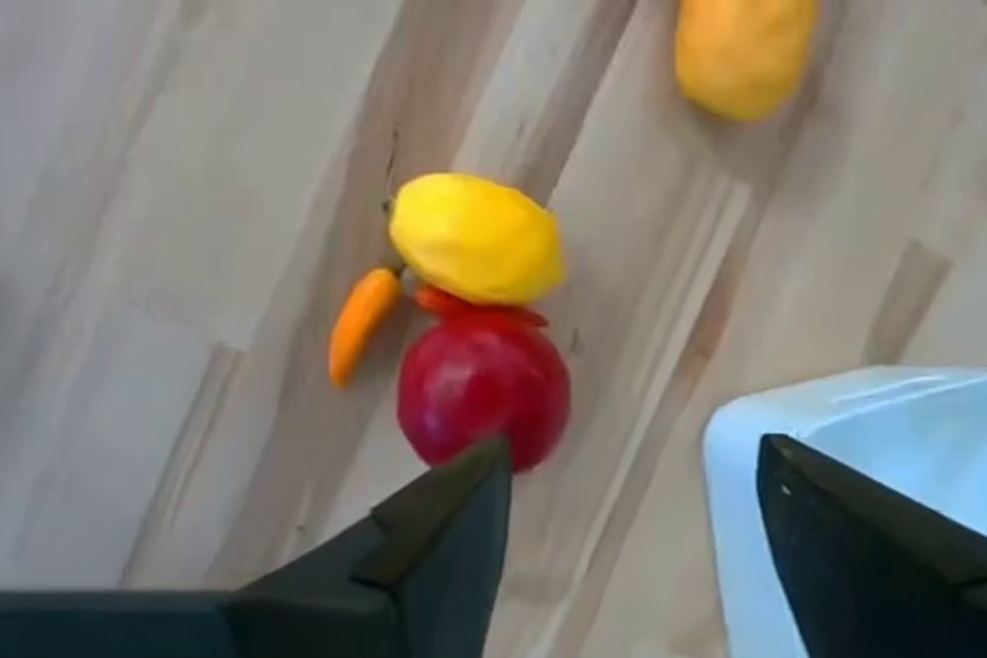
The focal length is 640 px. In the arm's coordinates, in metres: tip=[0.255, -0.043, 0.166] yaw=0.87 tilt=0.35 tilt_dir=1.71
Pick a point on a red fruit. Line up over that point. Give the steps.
Red fruit: at (485, 387)
Where the gripper would land: (529, 377)
Offset right in the picture ≈ -0.016 m
Offset up in the picture ≈ -0.003 m
Picture right, in the arm's axes = (cos(yaw), sin(yaw)) = (cos(0.87), sin(0.87)) = (0.645, 0.764)
Picture up, in the arm's axes = (-sin(yaw), cos(yaw)) = (-0.764, 0.645)
Move = offset right * picture right + offset up * picture up = -0.016 * (0.645, 0.764) + (-0.003) * (-0.764, 0.645) = (-0.008, -0.014) m
Goal = tip + move = (0.255, -0.043) + (-0.008, -0.014) = (0.247, -0.057) m
Length of the move = sqrt((-0.008)^2 + (-0.014)^2) = 0.016 m
Lined up to begin with (within 0.02 m)? 0.016 < 0.02, so yes
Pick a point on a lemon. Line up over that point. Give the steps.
Lemon: at (473, 235)
Where the gripper would land: (529, 377)
Offset right in the picture ≈ -0.019 m
Offset up in the picture ≈ 0.052 m
Picture right, in the arm's axes = (cos(yaw), sin(yaw)) = (cos(0.87), sin(0.87)) = (0.645, 0.764)
Picture up, in the arm's axes = (-sin(yaw), cos(yaw)) = (-0.764, 0.645)
Move = offset right * picture right + offset up * picture up = -0.019 * (0.645, 0.764) + 0.052 * (-0.764, 0.645) = (-0.052, 0.019) m
Goal = tip + move = (0.255, -0.043) + (-0.052, 0.019) = (0.203, -0.024) m
Length of the move = sqrt((-0.052)^2 + 0.019^2) = 0.055 m
Lined up to begin with (within 0.02 m)? 0.055 >= 0.02, so no
